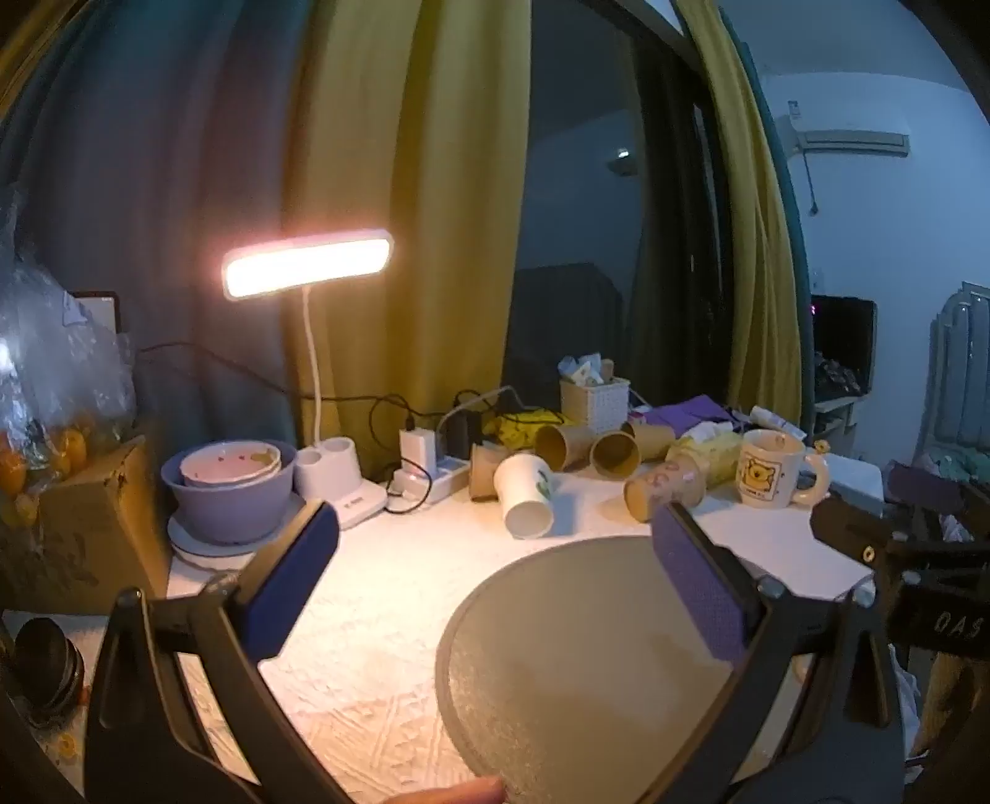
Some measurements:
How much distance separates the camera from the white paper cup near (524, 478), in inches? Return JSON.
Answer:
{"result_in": 16.2}
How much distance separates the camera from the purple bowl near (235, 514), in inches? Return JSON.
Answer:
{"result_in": 11.5}
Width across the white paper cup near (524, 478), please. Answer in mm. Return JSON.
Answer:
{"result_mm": 57}
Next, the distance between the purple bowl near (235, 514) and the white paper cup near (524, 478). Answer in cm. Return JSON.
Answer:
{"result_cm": 30.7}
